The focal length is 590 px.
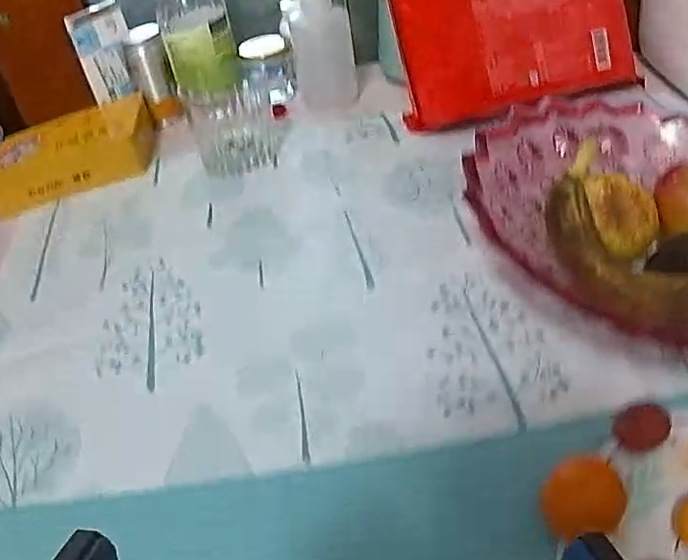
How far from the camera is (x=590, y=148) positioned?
0.36 metres

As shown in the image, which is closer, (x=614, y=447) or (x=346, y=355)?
(x=614, y=447)

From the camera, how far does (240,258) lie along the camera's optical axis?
0.46 m

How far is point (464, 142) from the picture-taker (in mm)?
545

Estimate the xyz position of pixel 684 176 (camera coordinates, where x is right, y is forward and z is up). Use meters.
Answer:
(0.247, 0.379, 0.085)

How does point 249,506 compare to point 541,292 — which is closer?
point 249,506

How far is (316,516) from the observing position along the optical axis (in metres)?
0.30

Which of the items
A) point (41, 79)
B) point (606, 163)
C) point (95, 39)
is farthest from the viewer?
point (41, 79)

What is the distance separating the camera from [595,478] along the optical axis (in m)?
0.26

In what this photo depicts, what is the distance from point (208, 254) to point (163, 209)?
89mm

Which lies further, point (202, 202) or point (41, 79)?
point (41, 79)

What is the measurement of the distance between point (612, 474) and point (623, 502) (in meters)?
0.02

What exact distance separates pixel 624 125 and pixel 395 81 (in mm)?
277

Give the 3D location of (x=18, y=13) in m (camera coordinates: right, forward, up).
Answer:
(-0.383, 0.587, 0.339)

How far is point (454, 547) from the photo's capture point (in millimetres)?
280

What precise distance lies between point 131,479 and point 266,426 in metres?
0.09

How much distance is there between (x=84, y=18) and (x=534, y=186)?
52.2 centimetres

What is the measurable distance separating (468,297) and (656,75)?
0.48 metres

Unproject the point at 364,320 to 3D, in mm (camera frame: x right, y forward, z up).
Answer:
(14, 398, -27)

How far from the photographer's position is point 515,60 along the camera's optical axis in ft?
1.73

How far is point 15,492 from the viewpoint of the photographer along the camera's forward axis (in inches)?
12.86

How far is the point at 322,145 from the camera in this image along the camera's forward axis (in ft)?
1.85

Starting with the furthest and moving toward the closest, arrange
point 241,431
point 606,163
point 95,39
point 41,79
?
point 41,79
point 95,39
point 606,163
point 241,431
